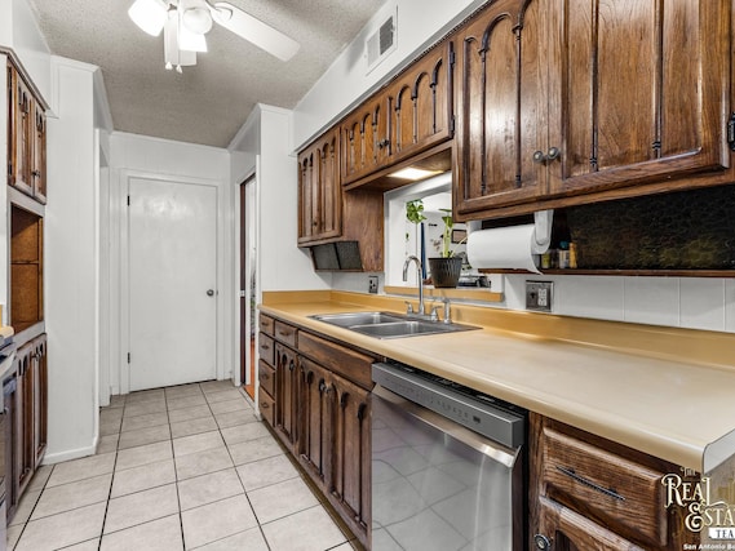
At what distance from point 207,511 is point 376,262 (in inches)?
63.2

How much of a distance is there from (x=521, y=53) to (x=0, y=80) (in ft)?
7.34

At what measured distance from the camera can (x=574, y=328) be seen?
1425 mm

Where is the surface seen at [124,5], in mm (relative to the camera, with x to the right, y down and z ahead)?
(-1190, -1327, 2030)

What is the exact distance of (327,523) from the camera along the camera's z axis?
186 centimetres

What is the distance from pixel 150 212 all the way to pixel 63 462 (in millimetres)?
2263

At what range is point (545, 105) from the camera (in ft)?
3.91

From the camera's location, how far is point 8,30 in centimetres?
185

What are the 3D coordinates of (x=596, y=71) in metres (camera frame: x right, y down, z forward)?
(0.61, -0.55, 1.06)

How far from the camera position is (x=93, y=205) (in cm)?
262

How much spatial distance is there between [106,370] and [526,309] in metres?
3.58

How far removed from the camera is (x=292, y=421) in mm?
2360

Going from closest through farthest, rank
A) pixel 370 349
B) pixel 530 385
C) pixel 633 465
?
pixel 633 465 < pixel 530 385 < pixel 370 349

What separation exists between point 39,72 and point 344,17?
1701 mm

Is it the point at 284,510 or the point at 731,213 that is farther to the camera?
the point at 284,510

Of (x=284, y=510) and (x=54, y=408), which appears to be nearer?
(x=284, y=510)

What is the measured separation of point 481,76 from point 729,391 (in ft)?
3.89

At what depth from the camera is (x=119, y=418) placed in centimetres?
321

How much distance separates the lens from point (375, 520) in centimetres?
147

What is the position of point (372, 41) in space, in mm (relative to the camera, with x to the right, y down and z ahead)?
(28, -1203, 2082)

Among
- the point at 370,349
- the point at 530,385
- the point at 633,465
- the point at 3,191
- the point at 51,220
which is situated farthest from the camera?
the point at 51,220

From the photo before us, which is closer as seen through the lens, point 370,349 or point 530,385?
point 530,385

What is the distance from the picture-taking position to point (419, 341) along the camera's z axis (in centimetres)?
149
